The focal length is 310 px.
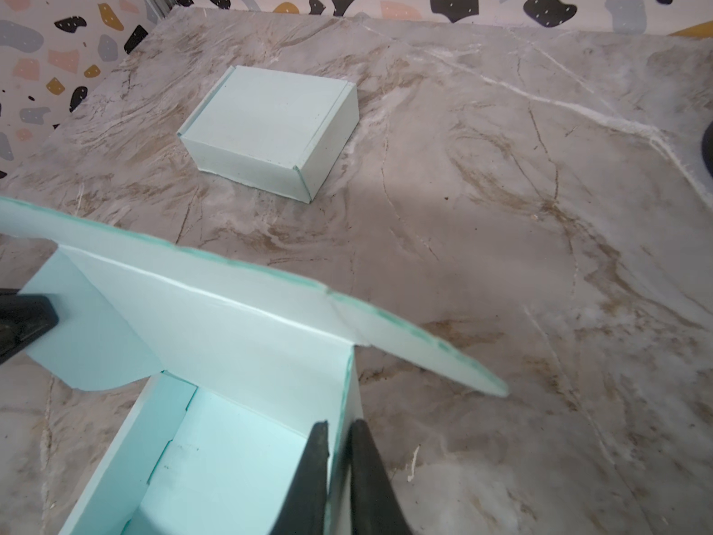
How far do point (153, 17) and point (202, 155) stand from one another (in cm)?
46.7

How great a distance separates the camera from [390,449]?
0.191 metres

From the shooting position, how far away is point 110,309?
0.497 feet

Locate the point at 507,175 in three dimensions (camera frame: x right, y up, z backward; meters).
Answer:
(0.122, 0.070, -0.255)

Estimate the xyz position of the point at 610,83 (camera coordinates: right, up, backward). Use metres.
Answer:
(0.219, 0.150, -0.275)

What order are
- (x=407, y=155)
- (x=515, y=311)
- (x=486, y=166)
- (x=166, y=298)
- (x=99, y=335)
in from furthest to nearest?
(x=407, y=155) → (x=486, y=166) → (x=515, y=311) → (x=99, y=335) → (x=166, y=298)

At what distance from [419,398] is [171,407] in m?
0.165

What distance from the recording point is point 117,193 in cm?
34.0

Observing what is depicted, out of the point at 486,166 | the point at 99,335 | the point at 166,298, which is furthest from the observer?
the point at 486,166

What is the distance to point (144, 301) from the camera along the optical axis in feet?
0.446

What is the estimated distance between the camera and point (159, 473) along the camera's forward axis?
196 millimetres

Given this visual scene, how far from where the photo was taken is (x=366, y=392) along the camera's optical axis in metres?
0.206

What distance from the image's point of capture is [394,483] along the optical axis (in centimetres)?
18.3

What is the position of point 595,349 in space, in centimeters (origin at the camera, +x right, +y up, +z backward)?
(14.4, -4.6, -19.5)

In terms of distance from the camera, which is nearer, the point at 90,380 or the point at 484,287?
the point at 90,380

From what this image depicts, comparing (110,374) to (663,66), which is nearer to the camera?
(110,374)

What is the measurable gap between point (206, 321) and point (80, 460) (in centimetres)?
20.6

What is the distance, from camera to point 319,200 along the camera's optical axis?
0.281 m

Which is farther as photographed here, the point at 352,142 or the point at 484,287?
the point at 352,142

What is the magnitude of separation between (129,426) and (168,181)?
0.816ft

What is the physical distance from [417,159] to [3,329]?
284 mm

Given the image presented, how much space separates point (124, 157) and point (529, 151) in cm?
44.9

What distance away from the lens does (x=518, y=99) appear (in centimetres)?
28.7
